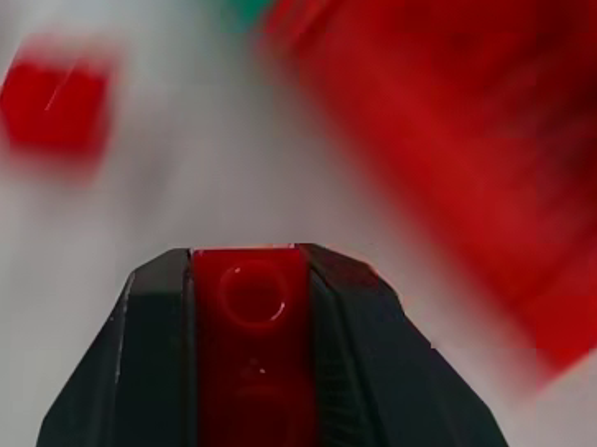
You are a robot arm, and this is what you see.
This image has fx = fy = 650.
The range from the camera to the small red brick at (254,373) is 8.2 cm.
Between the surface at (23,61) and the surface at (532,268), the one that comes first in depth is the surface at (532,268).
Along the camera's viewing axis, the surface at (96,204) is 19.2 cm out.
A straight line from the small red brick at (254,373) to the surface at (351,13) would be 13.0 cm long.
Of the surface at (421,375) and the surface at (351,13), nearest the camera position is the surface at (421,375).
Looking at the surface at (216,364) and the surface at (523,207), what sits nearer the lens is the surface at (216,364).
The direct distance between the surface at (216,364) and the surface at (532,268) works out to 9.7 cm.
